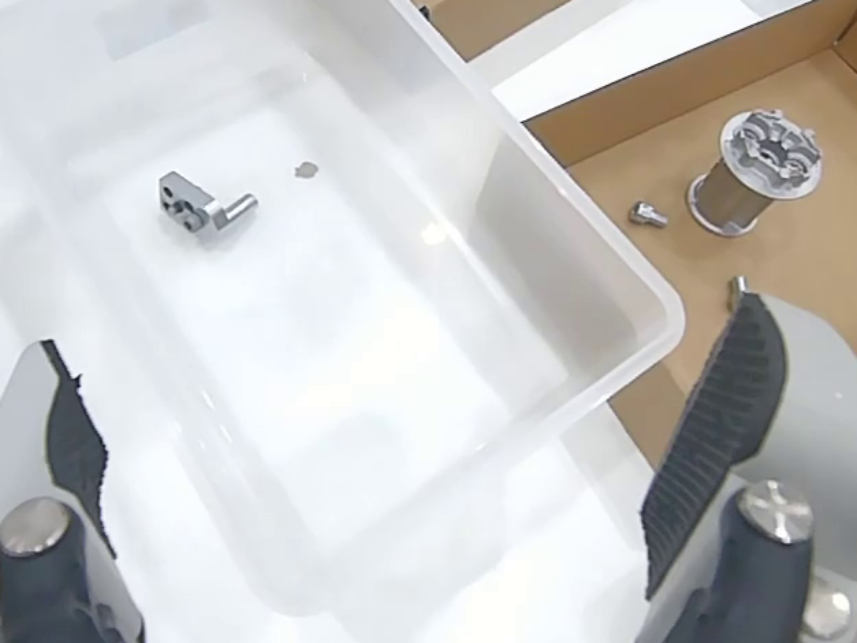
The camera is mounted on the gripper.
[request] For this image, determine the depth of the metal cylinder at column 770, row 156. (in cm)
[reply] Maybe 34.8 cm.
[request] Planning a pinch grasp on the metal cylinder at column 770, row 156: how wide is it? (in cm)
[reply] Roughly 4.8 cm.
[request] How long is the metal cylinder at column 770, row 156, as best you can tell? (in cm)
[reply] 7.8 cm or so.
